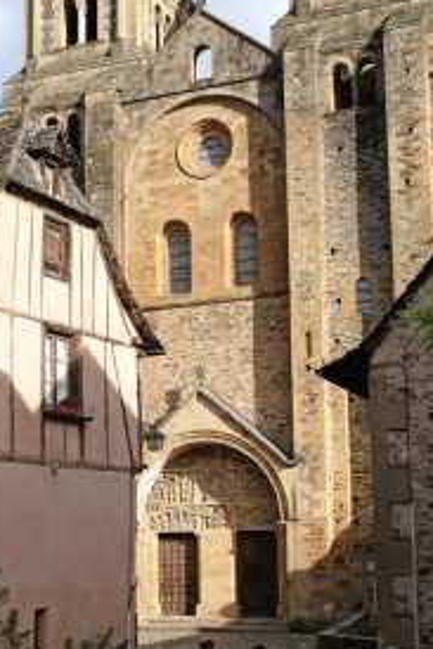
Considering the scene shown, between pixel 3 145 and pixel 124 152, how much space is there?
55.3 feet

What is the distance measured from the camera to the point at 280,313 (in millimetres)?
30460

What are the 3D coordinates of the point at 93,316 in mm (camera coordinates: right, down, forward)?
(-1895, -124, 17631)

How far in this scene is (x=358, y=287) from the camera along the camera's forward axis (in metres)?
29.4

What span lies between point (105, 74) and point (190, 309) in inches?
343

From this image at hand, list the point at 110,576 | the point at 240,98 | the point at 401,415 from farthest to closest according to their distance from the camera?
the point at 240,98
the point at 110,576
the point at 401,415

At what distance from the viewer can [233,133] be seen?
32.5 metres

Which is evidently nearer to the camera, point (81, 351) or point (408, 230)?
point (81, 351)

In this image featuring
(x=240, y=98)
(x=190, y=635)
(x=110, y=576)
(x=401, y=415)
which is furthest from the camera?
(x=240, y=98)

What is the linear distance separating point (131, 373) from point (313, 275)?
11706mm

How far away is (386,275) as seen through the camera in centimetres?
2912

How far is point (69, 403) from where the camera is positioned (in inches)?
650

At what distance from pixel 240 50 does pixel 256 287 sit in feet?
23.1

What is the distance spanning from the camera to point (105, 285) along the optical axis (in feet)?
59.5

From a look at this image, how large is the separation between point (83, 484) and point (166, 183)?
1736 centimetres

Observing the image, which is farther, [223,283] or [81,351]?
[223,283]

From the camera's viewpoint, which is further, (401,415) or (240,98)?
(240,98)

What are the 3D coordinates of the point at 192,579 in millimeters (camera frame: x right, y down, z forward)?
(-629, 6769, 30057)

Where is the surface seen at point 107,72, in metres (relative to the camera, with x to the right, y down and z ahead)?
(-3.34, -7.72, 35.49)

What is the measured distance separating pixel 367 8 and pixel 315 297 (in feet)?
28.1

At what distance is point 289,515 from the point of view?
1112 inches

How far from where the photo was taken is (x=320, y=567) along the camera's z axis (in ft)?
90.9

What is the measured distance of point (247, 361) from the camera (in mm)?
30436
